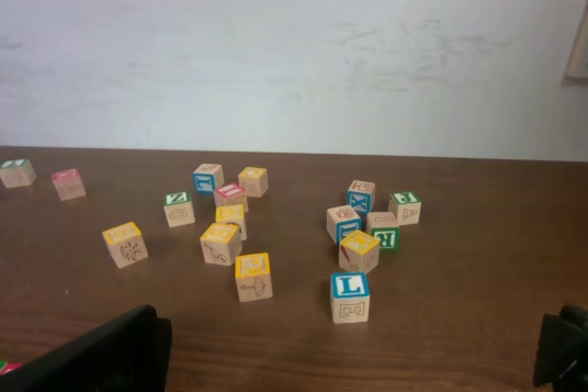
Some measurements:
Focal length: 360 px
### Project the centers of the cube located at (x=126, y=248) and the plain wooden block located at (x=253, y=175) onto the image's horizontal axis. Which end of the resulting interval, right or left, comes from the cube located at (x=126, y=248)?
left

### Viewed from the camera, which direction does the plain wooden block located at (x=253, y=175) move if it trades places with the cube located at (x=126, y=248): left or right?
left

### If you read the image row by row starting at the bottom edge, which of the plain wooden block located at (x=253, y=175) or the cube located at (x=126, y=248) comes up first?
the cube

